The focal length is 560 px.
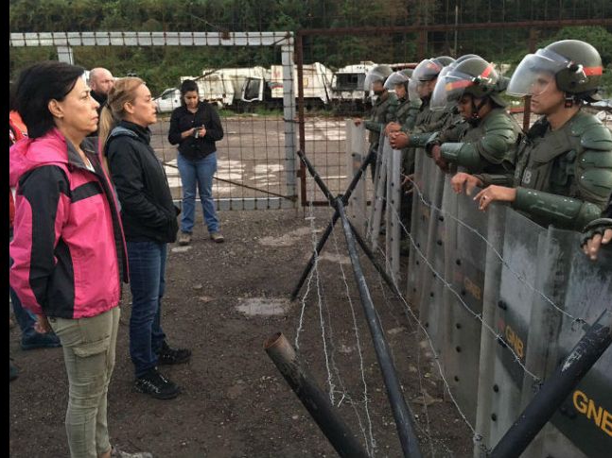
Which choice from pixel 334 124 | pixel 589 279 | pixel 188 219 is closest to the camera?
pixel 589 279

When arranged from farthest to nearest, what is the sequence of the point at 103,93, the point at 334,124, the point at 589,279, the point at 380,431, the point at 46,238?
the point at 334,124
the point at 103,93
the point at 380,431
the point at 46,238
the point at 589,279

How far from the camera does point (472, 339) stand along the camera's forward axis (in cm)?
354

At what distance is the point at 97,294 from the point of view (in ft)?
8.76

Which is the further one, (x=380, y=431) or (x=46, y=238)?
(x=380, y=431)

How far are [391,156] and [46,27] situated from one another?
25.8 meters

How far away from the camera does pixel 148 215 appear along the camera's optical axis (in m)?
3.75

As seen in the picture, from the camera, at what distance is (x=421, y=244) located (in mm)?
5035

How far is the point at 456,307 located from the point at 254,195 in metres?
7.74

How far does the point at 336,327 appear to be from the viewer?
520 centimetres

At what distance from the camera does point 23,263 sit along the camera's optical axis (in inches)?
96.8

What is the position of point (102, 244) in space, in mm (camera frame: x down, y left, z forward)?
(72, 967, 2692)

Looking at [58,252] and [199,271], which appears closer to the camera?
[58,252]

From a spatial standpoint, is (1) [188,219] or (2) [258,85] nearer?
(1) [188,219]

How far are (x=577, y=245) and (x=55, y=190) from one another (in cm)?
213

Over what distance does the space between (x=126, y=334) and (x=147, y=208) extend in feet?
6.31

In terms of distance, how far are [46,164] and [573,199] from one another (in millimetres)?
2463

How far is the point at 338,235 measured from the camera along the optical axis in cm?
788

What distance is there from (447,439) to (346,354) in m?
1.28

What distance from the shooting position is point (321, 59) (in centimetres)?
2307

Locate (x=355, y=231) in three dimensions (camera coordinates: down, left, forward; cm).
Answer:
(2, -40, 458)

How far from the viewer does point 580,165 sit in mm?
2934

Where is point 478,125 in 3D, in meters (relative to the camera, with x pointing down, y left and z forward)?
(-0.81, -1.34, 4.37)
